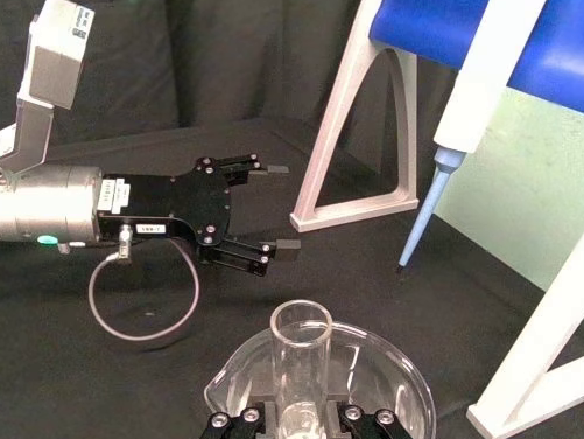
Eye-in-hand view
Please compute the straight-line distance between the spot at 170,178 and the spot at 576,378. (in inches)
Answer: 13.7 inches.
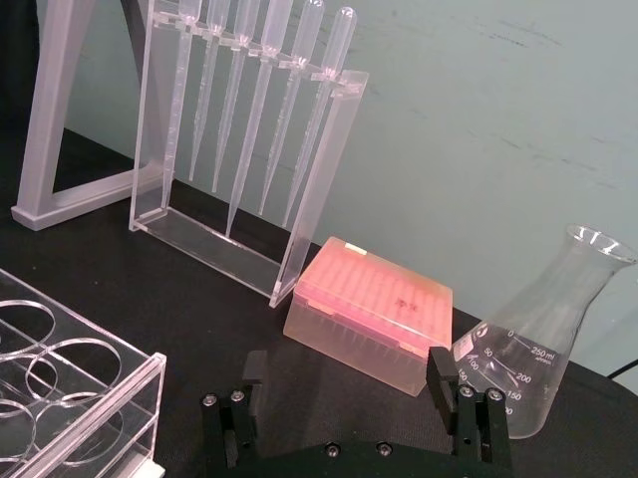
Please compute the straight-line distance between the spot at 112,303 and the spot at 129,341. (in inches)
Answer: 1.5 inches.
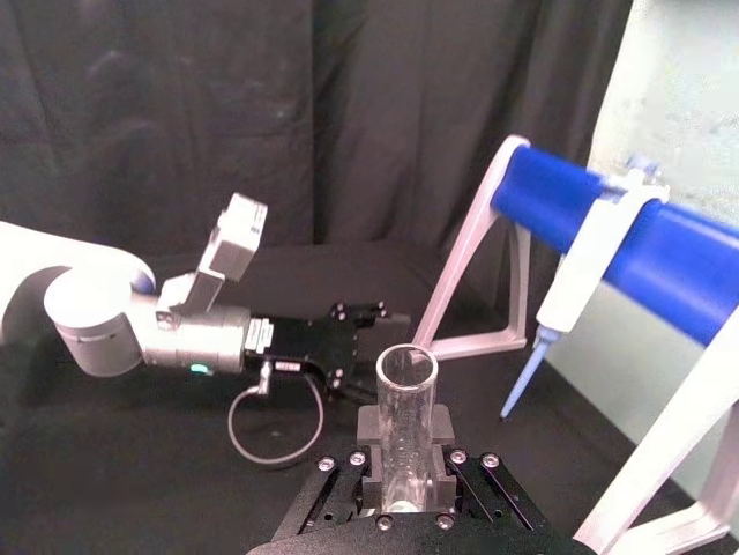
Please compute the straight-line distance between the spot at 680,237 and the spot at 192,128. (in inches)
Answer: 24.9 inches.
